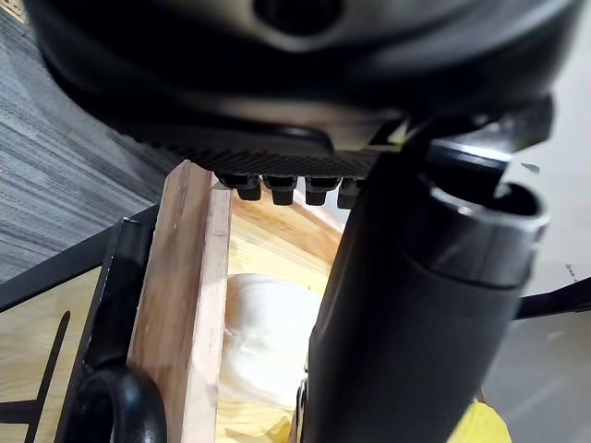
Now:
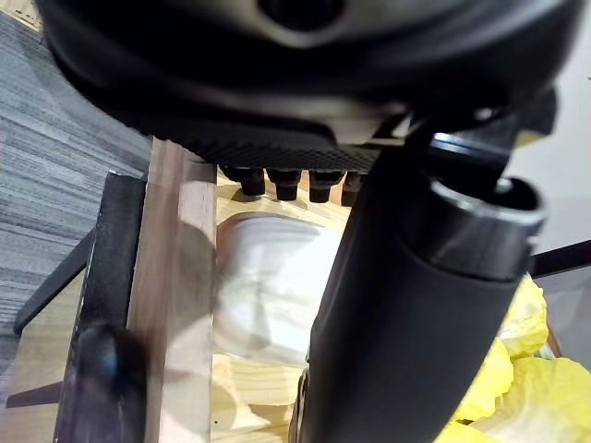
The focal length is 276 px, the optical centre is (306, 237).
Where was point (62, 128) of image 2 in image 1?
[31, 124]
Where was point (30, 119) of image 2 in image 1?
[0, 110]
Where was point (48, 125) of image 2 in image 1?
[17, 119]
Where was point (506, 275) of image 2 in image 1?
on the gripper
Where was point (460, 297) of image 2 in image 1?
on the gripper
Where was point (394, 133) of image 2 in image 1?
on the gripper
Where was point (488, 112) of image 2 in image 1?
on the gripper
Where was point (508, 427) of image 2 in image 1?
out of view
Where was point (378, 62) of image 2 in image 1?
on the gripper
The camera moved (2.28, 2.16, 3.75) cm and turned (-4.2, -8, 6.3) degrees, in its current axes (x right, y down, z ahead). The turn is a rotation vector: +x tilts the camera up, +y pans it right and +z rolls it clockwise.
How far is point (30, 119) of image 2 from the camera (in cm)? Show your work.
In image 1: (0, 110)
Lens distortion: too large to triangulate
Depth by eye ≈ 73.4 cm
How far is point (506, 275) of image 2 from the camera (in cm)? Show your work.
In image 1: it moves with the camera, so can't triangulate
Depth by eye ≈ 4.7 cm
